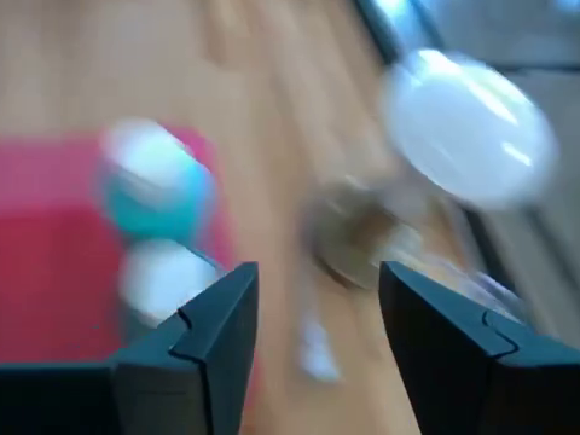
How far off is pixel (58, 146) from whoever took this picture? Roughly 33.3 cm from the viewpoint.
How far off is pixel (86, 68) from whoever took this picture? Roughly 37.7 cm from the viewpoint.
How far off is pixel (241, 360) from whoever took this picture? Roughly 8.2 cm from the viewpoint.
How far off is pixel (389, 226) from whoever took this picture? Roughly 28.7 cm from the viewpoint.
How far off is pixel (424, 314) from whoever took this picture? Roughly 7.9 cm from the viewpoint.
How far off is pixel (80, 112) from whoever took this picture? Roughly 35.2 cm from the viewpoint.
